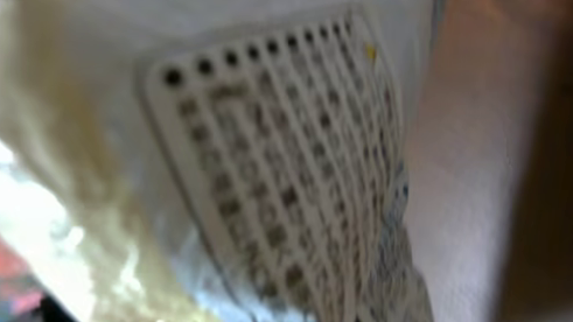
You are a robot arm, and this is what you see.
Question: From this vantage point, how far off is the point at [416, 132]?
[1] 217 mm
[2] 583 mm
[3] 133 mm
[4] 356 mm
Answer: 1

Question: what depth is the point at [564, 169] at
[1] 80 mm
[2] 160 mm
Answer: 2

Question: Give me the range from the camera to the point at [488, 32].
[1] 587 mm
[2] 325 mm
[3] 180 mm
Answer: 3

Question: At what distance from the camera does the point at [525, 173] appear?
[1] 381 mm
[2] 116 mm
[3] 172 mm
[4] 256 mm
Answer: 3

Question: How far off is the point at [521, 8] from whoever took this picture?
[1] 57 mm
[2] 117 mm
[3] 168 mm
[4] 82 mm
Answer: 3

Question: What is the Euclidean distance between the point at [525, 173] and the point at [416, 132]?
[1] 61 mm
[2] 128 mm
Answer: 1

